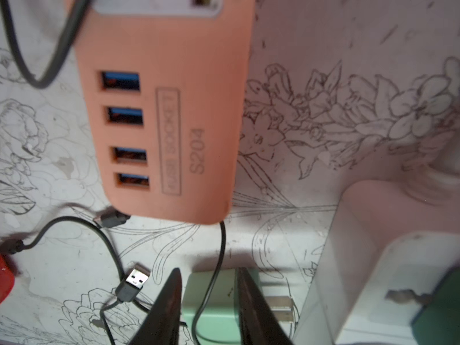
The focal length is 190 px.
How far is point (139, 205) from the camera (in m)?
0.07
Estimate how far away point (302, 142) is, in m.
0.09
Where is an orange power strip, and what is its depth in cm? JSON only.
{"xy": [163, 68], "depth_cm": 5.4}
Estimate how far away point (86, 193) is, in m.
0.12
